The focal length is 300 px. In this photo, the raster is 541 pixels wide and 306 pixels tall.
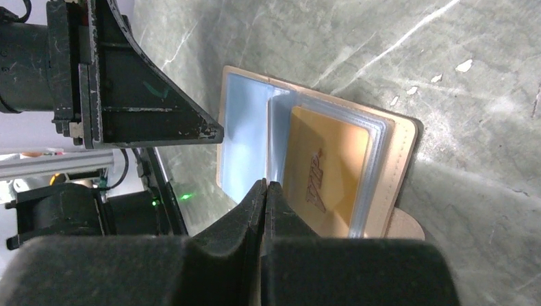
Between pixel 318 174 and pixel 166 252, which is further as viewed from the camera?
pixel 318 174

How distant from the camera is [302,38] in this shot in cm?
16.8

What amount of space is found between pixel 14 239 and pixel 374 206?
0.343m

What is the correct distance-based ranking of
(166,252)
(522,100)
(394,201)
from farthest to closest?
(394,201)
(522,100)
(166,252)

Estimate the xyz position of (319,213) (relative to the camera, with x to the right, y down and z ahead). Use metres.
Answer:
(0.027, 0.033, 0.162)

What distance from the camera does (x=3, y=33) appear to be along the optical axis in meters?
0.180

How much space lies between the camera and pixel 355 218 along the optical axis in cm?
14.3

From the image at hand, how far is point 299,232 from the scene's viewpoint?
8.2 centimetres

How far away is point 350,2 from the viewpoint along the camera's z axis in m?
0.139

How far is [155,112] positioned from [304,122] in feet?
0.335

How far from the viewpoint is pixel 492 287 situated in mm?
106

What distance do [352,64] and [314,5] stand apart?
0.042m

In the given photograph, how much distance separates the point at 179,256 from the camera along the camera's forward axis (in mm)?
33

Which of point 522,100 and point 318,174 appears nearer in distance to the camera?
point 522,100

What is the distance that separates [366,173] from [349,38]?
66 millimetres

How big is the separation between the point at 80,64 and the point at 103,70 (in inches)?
0.47

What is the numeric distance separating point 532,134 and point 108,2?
0.213 m

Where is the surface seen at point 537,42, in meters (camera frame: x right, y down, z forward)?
(0.082, -0.034, 0.087)

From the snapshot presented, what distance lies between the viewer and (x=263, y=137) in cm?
19.6

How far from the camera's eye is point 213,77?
0.853 feet

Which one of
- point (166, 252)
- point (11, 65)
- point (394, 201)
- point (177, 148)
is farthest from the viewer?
point (177, 148)

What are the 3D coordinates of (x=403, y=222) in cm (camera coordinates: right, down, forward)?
(5.9, 3.1, 13.1)

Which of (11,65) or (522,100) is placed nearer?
(522,100)
